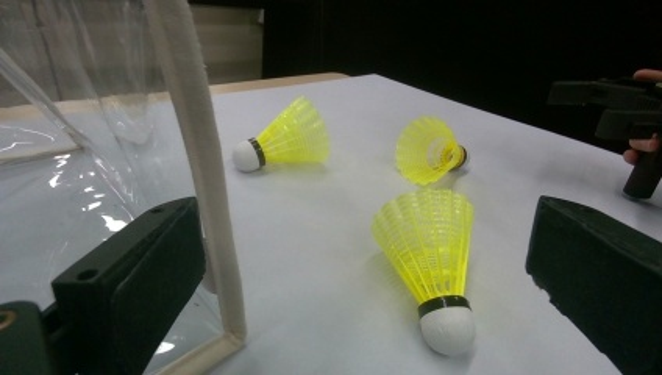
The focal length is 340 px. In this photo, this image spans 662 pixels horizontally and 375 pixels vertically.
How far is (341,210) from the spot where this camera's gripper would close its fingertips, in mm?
164

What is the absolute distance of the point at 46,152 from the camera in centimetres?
27.3

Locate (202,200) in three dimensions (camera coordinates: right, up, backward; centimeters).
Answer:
(-4.8, -0.5, -12.5)

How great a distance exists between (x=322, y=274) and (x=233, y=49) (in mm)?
1583

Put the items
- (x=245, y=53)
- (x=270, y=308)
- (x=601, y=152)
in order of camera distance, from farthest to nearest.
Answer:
1. (x=245, y=53)
2. (x=601, y=152)
3. (x=270, y=308)

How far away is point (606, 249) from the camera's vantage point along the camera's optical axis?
0.07 m

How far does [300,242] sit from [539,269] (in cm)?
16.9

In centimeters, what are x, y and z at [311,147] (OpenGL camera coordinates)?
(-1.8, 3.6, -30.6)

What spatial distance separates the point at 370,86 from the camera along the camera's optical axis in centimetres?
61.0

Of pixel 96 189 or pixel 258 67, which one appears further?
pixel 258 67

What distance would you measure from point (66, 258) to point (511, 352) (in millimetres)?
256

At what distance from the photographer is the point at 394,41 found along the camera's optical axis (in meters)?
1.00

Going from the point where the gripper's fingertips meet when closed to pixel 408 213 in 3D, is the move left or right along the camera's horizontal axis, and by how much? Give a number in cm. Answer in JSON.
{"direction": "right", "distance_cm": 3.5}

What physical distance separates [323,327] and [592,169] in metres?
0.42

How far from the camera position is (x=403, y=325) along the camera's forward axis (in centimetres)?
19.0

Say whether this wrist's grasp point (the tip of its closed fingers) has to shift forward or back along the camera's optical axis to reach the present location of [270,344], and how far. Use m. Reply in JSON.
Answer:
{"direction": "forward", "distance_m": 0.055}

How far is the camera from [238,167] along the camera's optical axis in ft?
0.98

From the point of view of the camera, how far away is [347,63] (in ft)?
3.86

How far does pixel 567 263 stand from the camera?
7.6cm

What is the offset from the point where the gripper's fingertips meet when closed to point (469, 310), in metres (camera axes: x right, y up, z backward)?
(0.062, -0.056, -0.061)

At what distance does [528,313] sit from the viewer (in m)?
0.21

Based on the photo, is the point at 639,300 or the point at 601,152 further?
the point at 601,152

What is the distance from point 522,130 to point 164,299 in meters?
0.57

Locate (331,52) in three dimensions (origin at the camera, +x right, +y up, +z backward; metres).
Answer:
(0.000, 0.490, -1.226)

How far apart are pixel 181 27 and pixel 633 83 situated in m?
0.44

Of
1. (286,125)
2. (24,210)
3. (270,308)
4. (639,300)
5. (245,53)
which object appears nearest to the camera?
(639,300)

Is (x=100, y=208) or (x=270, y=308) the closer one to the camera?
(x=270, y=308)
